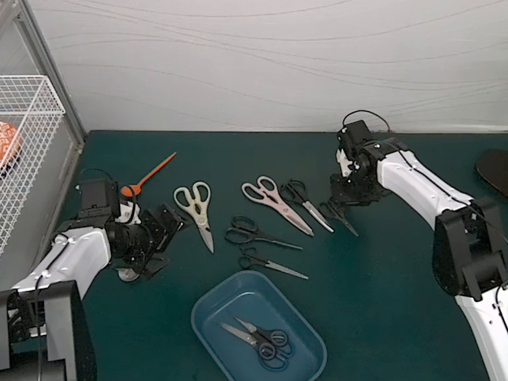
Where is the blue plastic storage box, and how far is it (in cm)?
(250, 296), 94.2 cm
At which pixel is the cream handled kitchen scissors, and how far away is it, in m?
(196, 199), 1.094 m
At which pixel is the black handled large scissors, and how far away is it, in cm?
(265, 342), 87.3 cm
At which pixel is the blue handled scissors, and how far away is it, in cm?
(282, 357), 86.1 cm
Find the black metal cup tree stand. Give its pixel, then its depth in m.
(507, 174), 1.125 m
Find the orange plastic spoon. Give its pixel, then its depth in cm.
(137, 189), 111.6 cm
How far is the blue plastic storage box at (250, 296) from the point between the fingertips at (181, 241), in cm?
17.3
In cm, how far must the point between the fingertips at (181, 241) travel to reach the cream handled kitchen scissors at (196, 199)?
18.2
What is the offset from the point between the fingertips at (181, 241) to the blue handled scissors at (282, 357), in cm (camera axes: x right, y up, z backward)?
19.7, -20.2, 6.7
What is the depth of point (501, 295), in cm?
67.6
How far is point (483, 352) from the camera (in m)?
0.69
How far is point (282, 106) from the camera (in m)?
1.20
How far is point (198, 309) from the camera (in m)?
0.86
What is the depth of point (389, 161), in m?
0.80
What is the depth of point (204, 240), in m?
1.03
